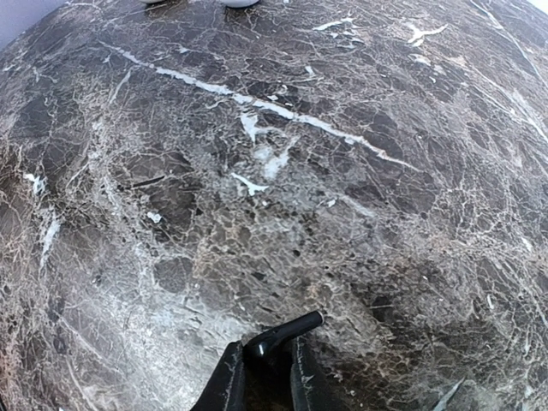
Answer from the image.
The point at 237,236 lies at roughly 12.0 cm from the camera.
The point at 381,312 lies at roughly 10.1 cm from the camera.
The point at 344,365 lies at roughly 9.4 cm from the camera.
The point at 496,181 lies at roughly 12.1 cm from the camera.
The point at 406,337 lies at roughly 9.6 cm from the camera.
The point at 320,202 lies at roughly 12.4 cm from the camera.
